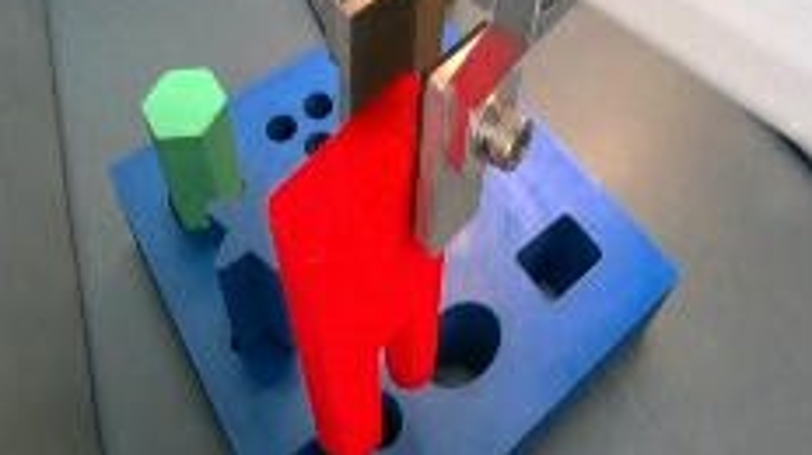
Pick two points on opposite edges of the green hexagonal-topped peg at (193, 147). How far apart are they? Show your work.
Actual size ≈ 3.6 cm
Edges: (157, 159), (231, 136)
Apparent size = √((231 − 157)² + (159 − 136)²) = 77 px
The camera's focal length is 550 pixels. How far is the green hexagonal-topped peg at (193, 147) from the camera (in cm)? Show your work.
Distance from the camera = focal length × actual size ÷ apparent size = 550 × 3.6 ÷ 77 = 25.7 cm
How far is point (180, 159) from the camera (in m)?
0.27
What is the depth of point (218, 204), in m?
0.24
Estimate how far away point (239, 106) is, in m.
0.34
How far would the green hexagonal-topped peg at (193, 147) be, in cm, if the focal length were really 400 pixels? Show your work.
Distance from the camera = focal length × actual size ÷ apparent size = 400 × 3.6 ÷ 77 = 18.7 cm
